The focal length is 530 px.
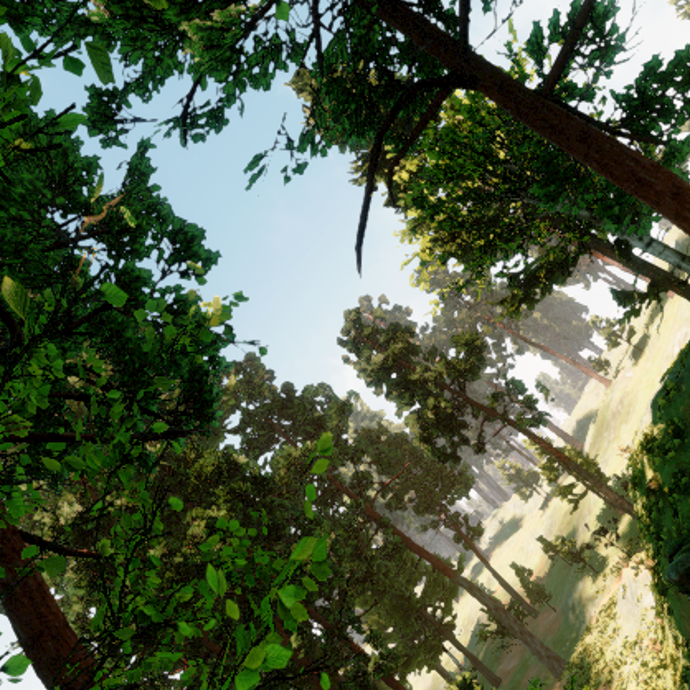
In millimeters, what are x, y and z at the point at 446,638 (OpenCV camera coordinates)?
(8618, 24750, 42451)

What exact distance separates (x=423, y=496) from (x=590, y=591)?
22805mm

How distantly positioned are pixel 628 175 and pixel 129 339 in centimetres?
1198

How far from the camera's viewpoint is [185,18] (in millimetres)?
7724

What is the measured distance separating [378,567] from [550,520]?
30.6 m

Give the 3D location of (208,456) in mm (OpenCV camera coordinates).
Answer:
(-7778, 6584, 30816)

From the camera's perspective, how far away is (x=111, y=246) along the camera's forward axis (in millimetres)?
13162

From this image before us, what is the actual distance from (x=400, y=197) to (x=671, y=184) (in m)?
26.4

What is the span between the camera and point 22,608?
8423 millimetres

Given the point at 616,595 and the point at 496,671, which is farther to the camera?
the point at 496,671

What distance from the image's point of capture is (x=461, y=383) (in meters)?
35.6

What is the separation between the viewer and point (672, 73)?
988 centimetres

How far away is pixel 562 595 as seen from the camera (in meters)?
43.0

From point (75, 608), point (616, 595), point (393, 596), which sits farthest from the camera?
point (393, 596)

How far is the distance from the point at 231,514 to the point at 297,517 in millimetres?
4456

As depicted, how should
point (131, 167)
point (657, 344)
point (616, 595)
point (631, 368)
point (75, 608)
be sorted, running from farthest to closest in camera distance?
point (631, 368)
point (657, 344)
point (616, 595)
point (75, 608)
point (131, 167)

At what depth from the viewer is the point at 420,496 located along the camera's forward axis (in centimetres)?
5083

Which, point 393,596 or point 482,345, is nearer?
point 482,345

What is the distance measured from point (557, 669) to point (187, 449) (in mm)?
27430

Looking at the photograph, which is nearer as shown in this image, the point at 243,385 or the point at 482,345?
the point at 482,345

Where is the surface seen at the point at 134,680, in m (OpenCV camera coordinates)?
(-2.36, 3.82, 5.91)

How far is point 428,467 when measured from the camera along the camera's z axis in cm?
5254

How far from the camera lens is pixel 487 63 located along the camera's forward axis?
9.70 m
